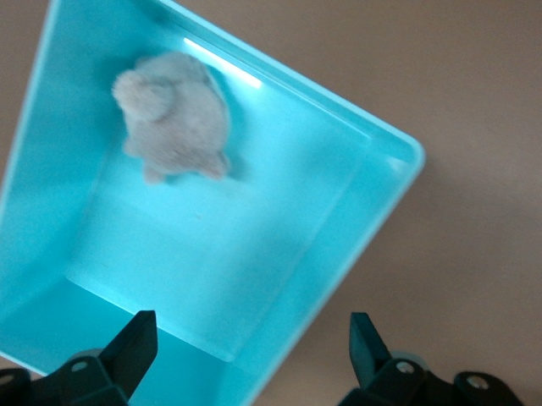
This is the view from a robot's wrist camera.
### If the gripper closed right now aiming at the grey plush toy, on which side of the gripper, from the camera's view, would the grey plush toy be left behind, right or left?
Left.

### Suppose the arm on whichever side of the frame is closer handles the grey plush toy. Is that the right-side arm?
No.

